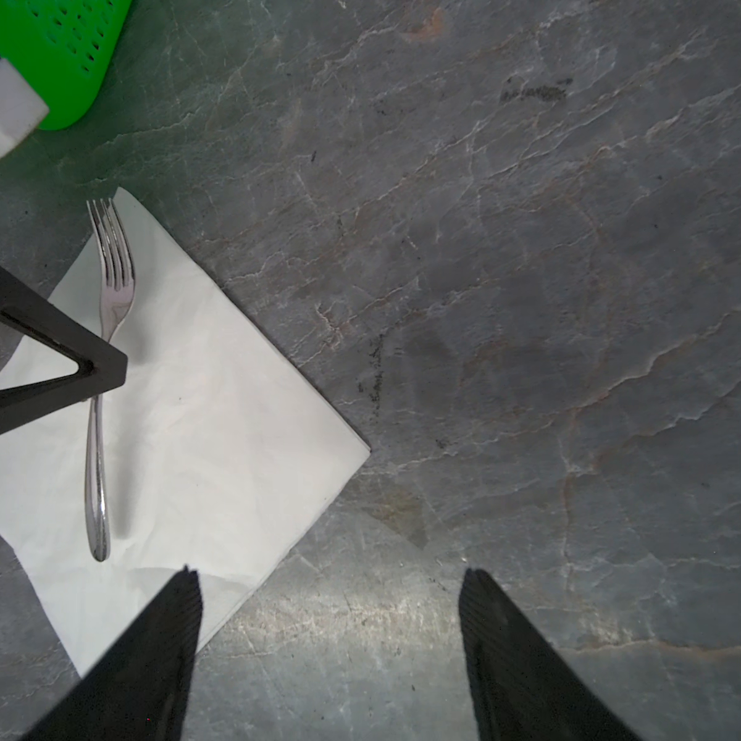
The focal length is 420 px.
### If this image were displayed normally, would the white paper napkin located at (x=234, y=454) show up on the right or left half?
left

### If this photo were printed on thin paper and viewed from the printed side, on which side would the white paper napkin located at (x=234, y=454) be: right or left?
left

